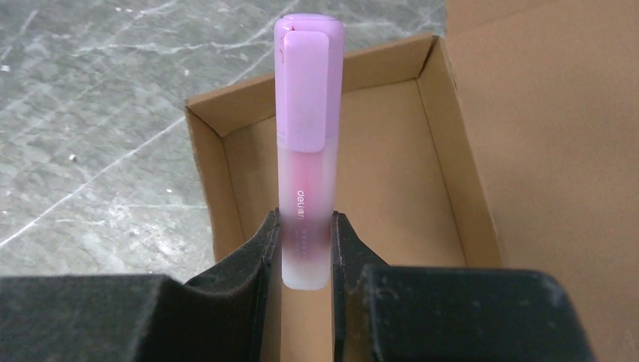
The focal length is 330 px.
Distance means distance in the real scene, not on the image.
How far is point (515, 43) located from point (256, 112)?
0.194 m

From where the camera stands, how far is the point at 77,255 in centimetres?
29.0

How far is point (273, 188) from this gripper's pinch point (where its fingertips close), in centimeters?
14.0

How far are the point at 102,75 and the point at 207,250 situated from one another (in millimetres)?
190

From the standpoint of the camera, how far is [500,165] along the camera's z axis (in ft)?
0.705

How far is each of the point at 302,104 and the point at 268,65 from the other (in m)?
0.201

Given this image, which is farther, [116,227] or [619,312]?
[116,227]

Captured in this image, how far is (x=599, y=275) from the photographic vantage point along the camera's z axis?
19.9 centimetres

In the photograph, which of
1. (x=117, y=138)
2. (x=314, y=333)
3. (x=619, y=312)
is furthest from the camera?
(x=117, y=138)

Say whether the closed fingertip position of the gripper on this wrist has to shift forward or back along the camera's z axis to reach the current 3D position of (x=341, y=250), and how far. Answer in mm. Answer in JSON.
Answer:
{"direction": "back", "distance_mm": 52}

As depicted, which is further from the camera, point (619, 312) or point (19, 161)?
point (19, 161)

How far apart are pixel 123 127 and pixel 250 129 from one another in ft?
0.390

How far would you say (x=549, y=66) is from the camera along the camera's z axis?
0.209m

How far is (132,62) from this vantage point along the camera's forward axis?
300 millimetres

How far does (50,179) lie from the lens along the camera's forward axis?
29.7 cm

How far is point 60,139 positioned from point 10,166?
0.053m

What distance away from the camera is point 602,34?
200 mm

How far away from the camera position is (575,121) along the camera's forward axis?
8.06 inches

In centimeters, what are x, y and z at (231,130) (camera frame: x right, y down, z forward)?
(-8.1, -4.3, 28.3)

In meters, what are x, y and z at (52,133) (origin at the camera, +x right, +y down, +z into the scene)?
(-0.253, -0.042, 0.300)

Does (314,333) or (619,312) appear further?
(314,333)

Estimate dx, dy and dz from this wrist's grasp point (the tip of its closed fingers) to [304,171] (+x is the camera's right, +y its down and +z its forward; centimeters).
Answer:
(-0.2, -2.2, -2.5)

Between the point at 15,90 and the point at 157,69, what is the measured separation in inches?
5.50

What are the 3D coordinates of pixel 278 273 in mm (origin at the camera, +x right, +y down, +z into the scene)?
(-16, 32, 112)

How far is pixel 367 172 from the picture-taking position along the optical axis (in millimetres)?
280

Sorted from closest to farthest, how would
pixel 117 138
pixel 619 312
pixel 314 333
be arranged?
pixel 619 312
pixel 314 333
pixel 117 138

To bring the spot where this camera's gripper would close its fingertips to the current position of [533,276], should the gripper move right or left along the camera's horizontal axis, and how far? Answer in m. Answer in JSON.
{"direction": "right", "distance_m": 0.027}
